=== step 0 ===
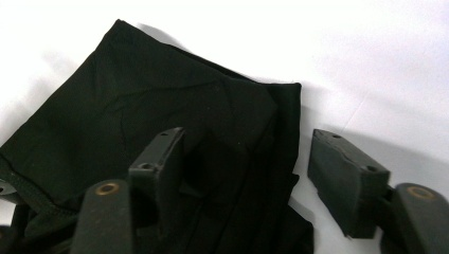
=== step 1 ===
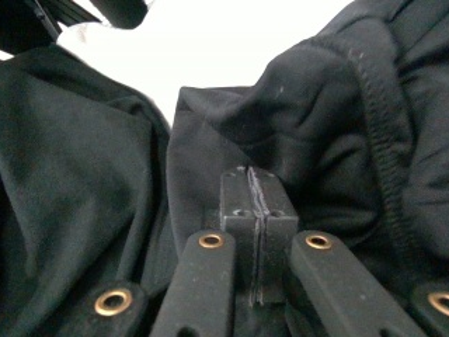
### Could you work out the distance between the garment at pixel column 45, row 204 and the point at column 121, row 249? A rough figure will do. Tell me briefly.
7 centimeters

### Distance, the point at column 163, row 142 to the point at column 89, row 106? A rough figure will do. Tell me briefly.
Around 7 centimeters, point to point.

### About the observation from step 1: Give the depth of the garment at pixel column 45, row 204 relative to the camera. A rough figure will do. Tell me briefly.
Depth: 23 centimeters.

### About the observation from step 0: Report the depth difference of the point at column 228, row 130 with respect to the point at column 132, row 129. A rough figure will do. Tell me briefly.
Roughly -5 centimeters.

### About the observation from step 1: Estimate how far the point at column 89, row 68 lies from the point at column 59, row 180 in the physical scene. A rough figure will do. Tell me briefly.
Roughly 12 centimeters.

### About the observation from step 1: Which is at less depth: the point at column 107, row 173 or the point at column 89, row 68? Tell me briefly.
The point at column 107, row 173 is nearer.

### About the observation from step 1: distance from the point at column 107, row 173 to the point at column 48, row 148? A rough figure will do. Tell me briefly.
I get 5 centimeters.

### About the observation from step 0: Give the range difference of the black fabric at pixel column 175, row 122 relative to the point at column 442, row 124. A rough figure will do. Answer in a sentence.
The black fabric at pixel column 175, row 122 is farther by 5 centimeters.

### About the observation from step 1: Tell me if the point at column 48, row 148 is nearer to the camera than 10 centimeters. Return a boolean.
false

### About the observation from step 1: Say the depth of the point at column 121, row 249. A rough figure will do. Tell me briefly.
25 centimeters or so.

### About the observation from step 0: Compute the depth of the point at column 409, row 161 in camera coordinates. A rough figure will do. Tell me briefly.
The point at column 409, row 161 sits about 9 centimeters away.

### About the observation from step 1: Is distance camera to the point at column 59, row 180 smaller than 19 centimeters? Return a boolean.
false

